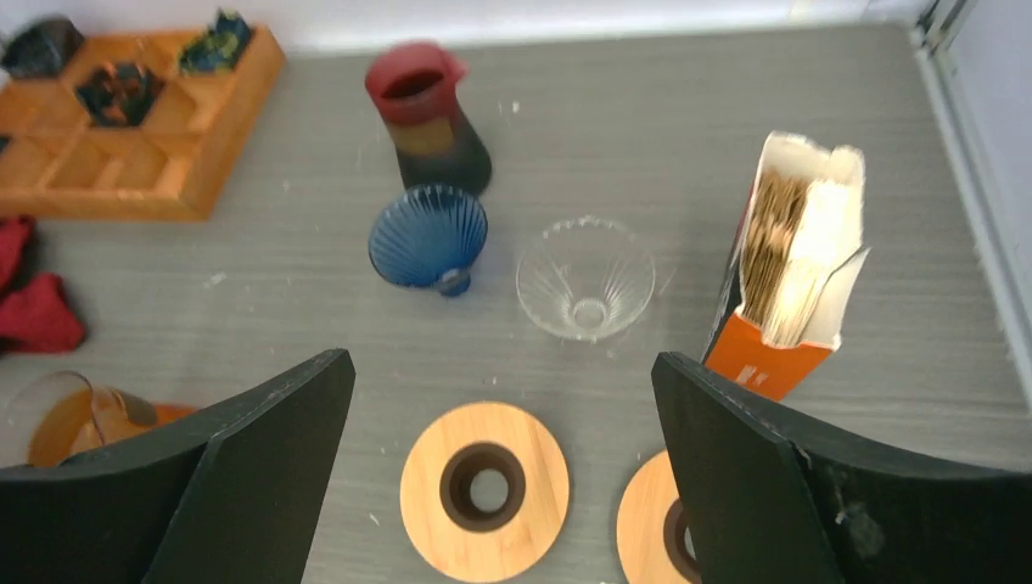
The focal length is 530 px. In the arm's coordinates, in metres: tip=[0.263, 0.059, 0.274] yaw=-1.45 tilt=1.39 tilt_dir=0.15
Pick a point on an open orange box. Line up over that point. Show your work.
Open orange box: at (797, 262)
Going straight down, the gripper lands at: (564, 497)
Offset right in the picture ≈ 0.148 m
Offset up in the picture ≈ 0.110 m
Picture right, in the arm's axes = (cos(yaw), sin(yaw)) = (cos(-1.45), sin(-1.45)) = (0.121, -0.993)
Picture up, in the arm's axes = (-sin(yaw), cos(yaw)) = (0.993, 0.121)
Move = offset right × picture right + offset up × picture up = 0.148 × (0.121, -0.993) + 0.110 × (0.993, 0.121) = (0.127, -0.134) m
Goal = tip + move = (0.263, 0.059) + (0.127, -0.134) = (0.390, -0.075) m
Length of the move = √(0.127² + (-0.134)²) = 0.185 m
Lined up before the move (within 0.02 m)? 0.185 ≥ 0.02, so no
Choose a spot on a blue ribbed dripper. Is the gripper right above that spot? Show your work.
Blue ribbed dripper: at (428, 235)
Going straight down, the gripper lands at: (564, 497)
Offset right in the picture ≈ -0.101 m
Offset up in the picture ≈ 0.207 m
Picture right, in the arm's axes = (cos(yaw), sin(yaw)) = (cos(-1.45), sin(-1.45)) = (0.121, -0.993)
Picture up, in the arm's axes = (-sin(yaw), cos(yaw)) = (0.993, 0.121)
Move = offset right × picture right + offset up × picture up = -0.101 × (0.121, -0.993) + 0.207 × (0.993, 0.121) = (0.193, 0.125) m
Goal = tip + move = (0.263, 0.059) + (0.193, 0.125) = (0.456, 0.184) m
Length of the move = √(0.193² + 0.125²) = 0.230 m
Lined up (within 0.02 m)? 0.230 ≥ 0.02, so no
